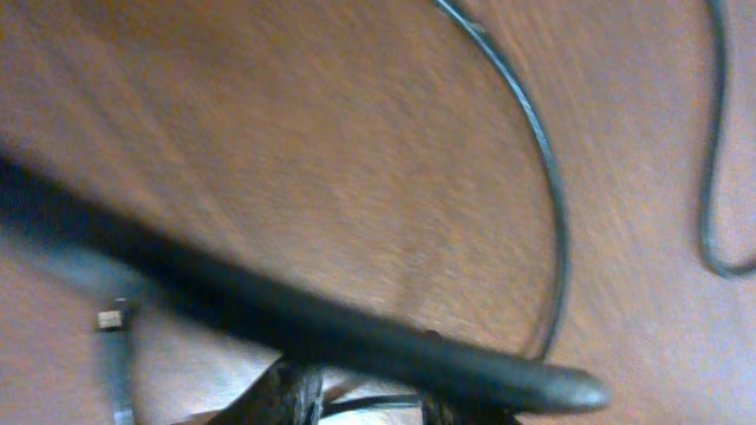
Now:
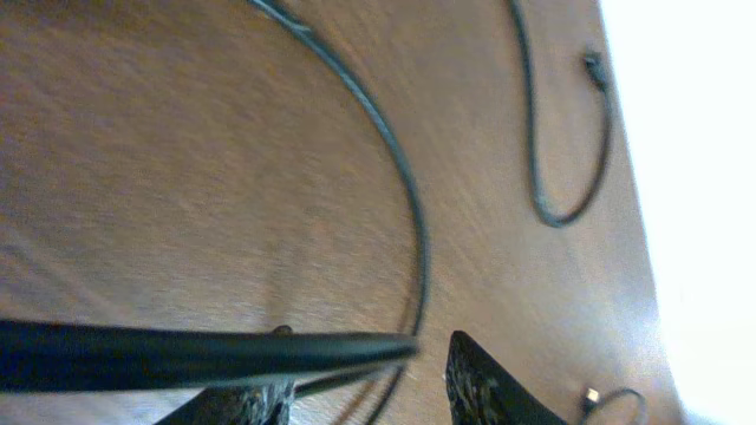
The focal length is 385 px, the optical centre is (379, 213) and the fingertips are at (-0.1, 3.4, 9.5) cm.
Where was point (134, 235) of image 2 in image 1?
[294, 216]
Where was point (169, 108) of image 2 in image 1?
[343, 99]
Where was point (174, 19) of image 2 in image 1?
[359, 14]
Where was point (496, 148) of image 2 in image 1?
[663, 172]
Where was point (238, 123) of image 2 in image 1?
[399, 119]
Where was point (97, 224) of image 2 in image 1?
[266, 200]
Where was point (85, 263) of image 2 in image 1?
[252, 234]
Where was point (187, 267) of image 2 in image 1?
[333, 254]
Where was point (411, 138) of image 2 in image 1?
[568, 152]
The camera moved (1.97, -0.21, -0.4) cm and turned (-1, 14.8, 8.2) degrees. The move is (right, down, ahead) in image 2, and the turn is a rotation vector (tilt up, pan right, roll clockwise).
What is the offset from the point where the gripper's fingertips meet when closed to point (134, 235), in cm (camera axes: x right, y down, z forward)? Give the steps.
Match in image 1: (294, 216)
Lens distortion: small
With the camera's turn undone = (294, 216) rotated by (1, -14.8, -8.2) degrees = (182, 230)
Shift in x = 182 - 134 = 48 px
Pixels from centre = 182 - 379 = -197 px
Depth = (focal length * move right - pixels from centre * move ahead) / shift = (385 * 1.97 - (-197) * (-0.4)) / 48 = (758.45 - 78.8) / 48 = 679.65 / 48 = 14.2 cm
Right of the camera = (x - centre x) * depth / focal length = (134 - 379) * 14.2 / 385 = -9.0 cm
Down from the camera = (y - centre y) * depth / focal length = (235 - 213) * 14.2 / 385 = 0.8 cm
From the fingertips = (right, down, depth) - fingertips = (-9.0, 0.8, 14.2) - (-0.1, 3.4, 9.5) = (-8.9, -2.6, 4.7) cm
Between the fingers? no
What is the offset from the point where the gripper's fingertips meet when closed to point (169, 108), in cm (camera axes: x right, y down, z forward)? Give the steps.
Match in image 1: (343, 99)
Lens distortion: small
With the camera's turn undone = (343, 99) rotated by (1, -14.8, -8.2) degrees = (219, 98)
Shift in x = 219 - 169 = 50 px
Pixels from centre = 219 - 379 = -160 px
Depth = (focal length * move right - pixels from centre * move ahead) / shift = (385 * 1.97 - (-160) * (-0.4)) / 50 = (758.45 - 64) / 50 = 694.45 / 50 = 13.9 cm
Right of the camera = (x - centre x) * depth / focal length = (169 - 379) * 13.9 / 385 = -7.6 cm
Down from the camera = (y - centre y) * depth / focal length = (108 - 213) * 13.9 / 385 = -3.8 cm
From the fingertips = (right, down, depth) - fingertips = (-7.6, -3.8, 13.9) - (-0.1, 3.4, 9.5) = (-7.5, -7.2, 4.4) cm
Between the fingers? no
